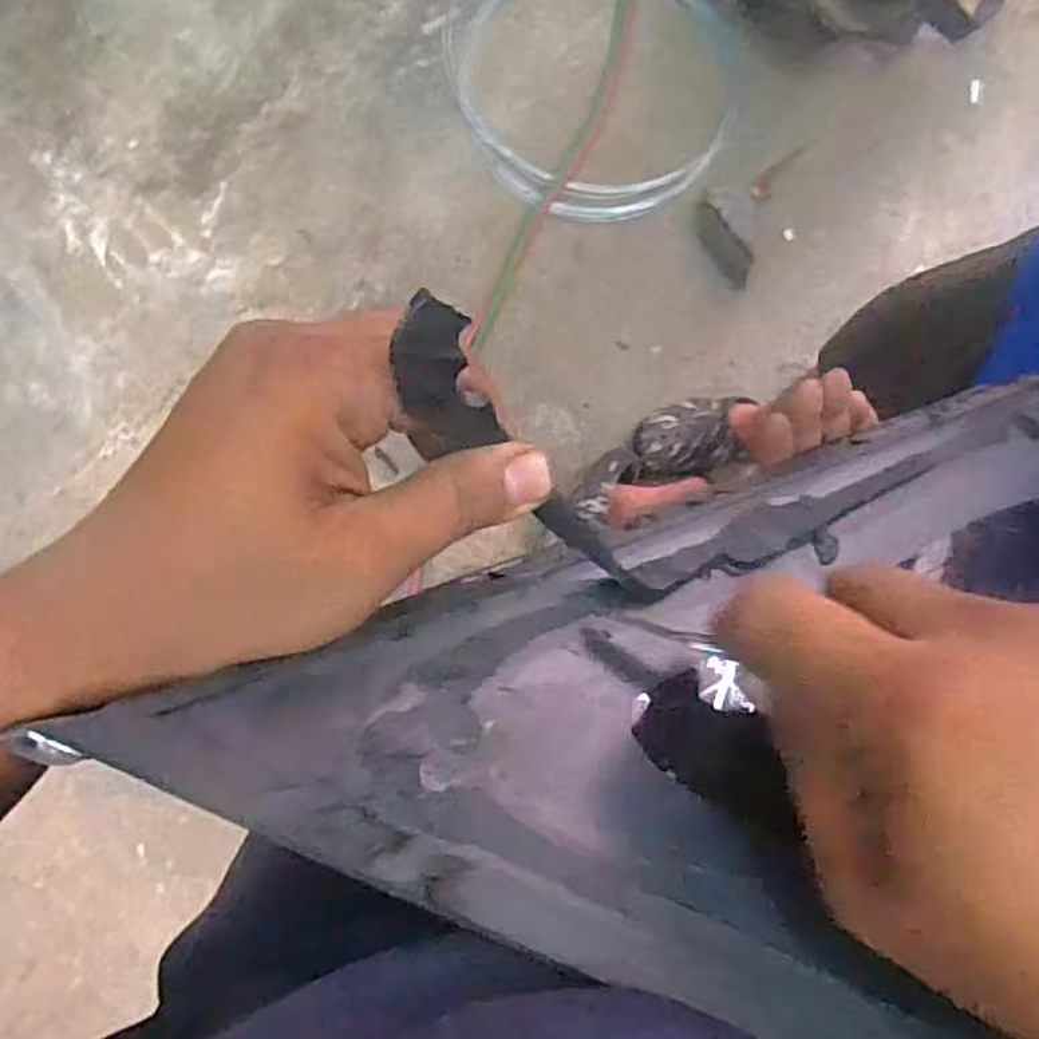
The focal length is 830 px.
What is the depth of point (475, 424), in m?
0.239
